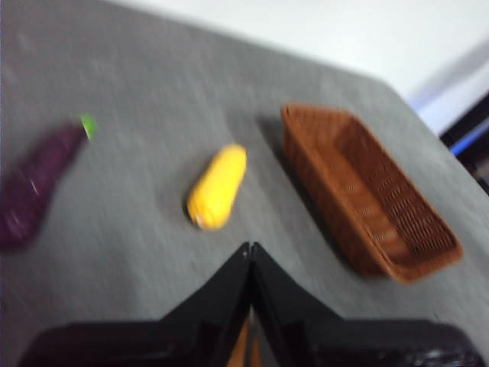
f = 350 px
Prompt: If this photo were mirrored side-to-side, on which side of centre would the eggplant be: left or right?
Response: right

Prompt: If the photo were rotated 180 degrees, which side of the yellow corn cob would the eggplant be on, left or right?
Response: right

